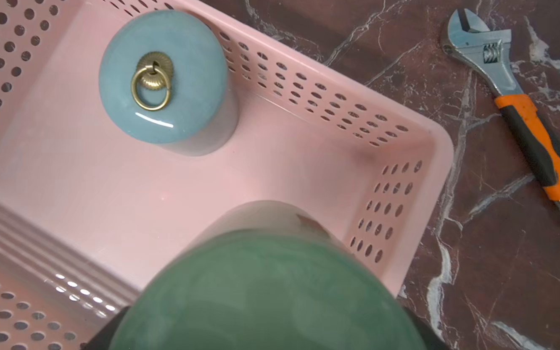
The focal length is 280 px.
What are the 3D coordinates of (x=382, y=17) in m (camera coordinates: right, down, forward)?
(0.097, -0.140, 0.268)

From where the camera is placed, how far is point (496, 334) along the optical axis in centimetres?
25.5

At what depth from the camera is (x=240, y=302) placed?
2.45 inches

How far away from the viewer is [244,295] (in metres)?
0.062

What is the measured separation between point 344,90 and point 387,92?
103mm

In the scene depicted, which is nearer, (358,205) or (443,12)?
(358,205)

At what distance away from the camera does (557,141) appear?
25.3 centimetres

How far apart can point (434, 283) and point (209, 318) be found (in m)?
0.249

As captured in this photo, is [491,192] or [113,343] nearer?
[113,343]

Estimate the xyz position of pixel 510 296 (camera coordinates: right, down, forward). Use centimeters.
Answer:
(19.3, 9.5, 25.8)

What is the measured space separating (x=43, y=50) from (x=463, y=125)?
1.264 feet

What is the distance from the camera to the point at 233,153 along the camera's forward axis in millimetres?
251

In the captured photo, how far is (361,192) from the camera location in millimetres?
253

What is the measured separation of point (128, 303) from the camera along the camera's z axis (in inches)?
9.45

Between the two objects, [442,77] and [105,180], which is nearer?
[105,180]

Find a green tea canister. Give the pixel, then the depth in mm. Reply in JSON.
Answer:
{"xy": [268, 329], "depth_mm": 61}

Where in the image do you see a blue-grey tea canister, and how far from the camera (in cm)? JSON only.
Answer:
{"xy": [168, 84], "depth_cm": 15.4}

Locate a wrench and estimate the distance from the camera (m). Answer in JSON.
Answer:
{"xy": [522, 120], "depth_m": 0.255}

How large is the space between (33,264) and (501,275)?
0.403 m

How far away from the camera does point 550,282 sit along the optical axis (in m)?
0.260
